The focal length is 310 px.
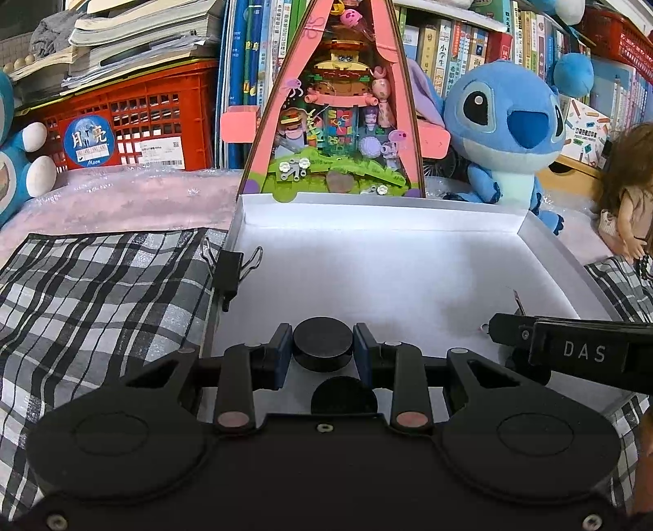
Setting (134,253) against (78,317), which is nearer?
(78,317)

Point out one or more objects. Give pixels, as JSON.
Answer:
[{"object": "black disc", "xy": [323, 342]}]

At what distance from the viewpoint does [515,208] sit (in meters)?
0.28

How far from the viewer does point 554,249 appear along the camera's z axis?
0.798 feet

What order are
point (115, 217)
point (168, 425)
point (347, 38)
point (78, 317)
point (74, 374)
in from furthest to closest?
point (115, 217), point (347, 38), point (78, 317), point (74, 374), point (168, 425)

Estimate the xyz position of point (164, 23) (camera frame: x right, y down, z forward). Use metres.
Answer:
(-0.170, -0.248, 0.219)

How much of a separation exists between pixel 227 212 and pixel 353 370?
0.625 ft

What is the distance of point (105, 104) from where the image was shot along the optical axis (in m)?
0.27

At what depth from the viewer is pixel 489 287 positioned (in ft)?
0.72

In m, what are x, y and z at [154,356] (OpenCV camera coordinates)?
(-0.093, 0.055, 0.142)

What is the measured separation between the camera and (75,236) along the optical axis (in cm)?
22.8

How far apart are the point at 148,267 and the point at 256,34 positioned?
0.27 meters

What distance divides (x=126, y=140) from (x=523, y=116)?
45.4cm

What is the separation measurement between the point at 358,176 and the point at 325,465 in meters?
0.26

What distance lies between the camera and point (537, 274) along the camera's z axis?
0.789 ft

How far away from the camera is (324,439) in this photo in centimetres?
5.4

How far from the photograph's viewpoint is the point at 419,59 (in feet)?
1.09

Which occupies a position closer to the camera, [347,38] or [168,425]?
[168,425]
